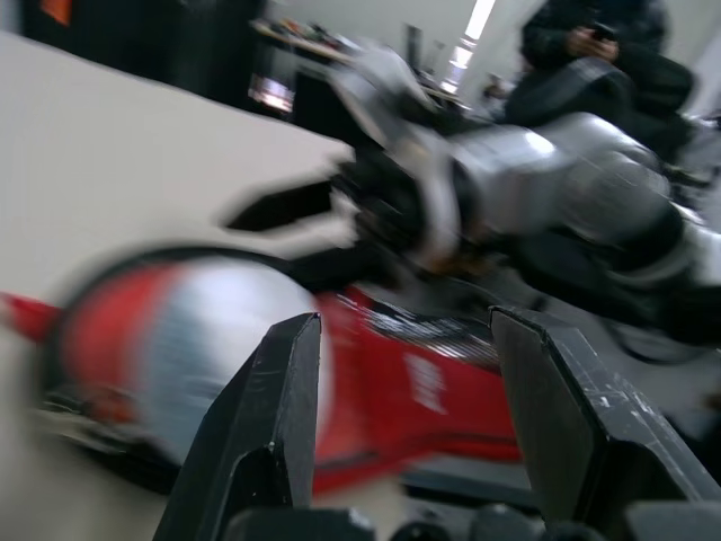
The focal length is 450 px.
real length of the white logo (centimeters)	3.1
